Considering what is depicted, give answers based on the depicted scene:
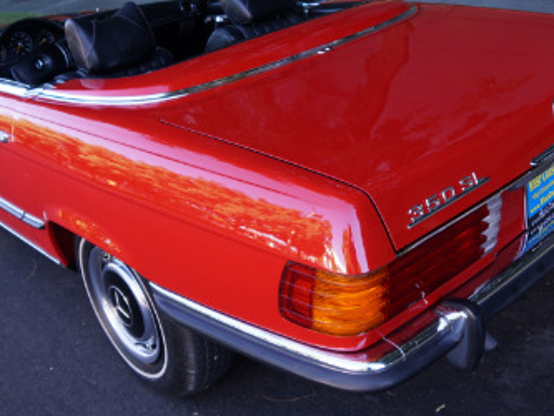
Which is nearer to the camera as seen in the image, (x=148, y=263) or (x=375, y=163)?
(x=375, y=163)

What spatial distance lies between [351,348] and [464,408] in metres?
0.82

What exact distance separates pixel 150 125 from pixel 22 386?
1.51 metres

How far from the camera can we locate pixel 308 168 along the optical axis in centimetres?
195

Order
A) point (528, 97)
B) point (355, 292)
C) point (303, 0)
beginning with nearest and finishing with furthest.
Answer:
point (355, 292) → point (528, 97) → point (303, 0)

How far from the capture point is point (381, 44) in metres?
2.84

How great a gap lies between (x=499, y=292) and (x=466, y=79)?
0.73 m

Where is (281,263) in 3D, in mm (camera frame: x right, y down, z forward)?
(15, 154, 1956)

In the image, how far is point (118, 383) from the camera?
309 centimetres

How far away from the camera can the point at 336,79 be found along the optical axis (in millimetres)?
2532

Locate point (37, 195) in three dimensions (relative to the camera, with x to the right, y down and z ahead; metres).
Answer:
(-1.02, -0.06, 3.04)

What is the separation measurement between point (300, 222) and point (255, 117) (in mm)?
576

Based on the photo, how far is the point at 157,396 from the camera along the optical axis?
2.97 metres

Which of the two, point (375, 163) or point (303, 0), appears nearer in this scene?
point (375, 163)

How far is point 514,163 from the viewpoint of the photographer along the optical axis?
2.11m

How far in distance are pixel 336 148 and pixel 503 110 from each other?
0.57 meters

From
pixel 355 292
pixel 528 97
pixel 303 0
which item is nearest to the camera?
pixel 355 292

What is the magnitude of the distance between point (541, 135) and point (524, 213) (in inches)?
10.3

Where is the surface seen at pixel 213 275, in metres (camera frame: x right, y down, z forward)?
(-0.19, 0.21, 2.18)

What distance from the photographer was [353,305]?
1.90m

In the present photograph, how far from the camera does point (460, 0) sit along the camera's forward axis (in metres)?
7.21

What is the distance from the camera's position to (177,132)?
2.30m
